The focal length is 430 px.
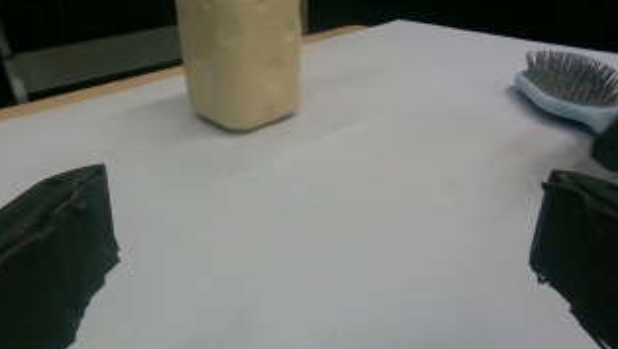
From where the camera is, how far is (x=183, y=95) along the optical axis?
1.454ft

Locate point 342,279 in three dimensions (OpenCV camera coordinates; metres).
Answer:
(0.016, 0.053, 0.216)

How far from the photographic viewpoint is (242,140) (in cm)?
34.9

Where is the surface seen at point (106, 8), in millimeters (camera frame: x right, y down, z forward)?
(-884, -725, 1791)

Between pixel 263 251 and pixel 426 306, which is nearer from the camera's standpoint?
pixel 426 306

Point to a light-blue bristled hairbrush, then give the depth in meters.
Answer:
[599, 102], 0.387 meters

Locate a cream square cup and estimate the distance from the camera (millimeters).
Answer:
(242, 51), 322 millimeters

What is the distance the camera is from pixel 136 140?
35.1 centimetres

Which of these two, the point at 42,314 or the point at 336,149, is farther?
the point at 336,149

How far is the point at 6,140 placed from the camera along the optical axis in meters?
0.348

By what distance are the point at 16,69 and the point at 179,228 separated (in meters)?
1.683

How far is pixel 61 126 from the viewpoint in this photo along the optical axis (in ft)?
1.223

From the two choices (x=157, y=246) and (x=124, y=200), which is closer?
(x=157, y=246)

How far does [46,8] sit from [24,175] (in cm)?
167.8

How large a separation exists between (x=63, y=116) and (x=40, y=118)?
0.022m

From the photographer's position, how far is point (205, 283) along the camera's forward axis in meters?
0.211

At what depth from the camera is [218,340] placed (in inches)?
7.19

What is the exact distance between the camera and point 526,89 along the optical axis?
0.414 m

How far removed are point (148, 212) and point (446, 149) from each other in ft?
0.738
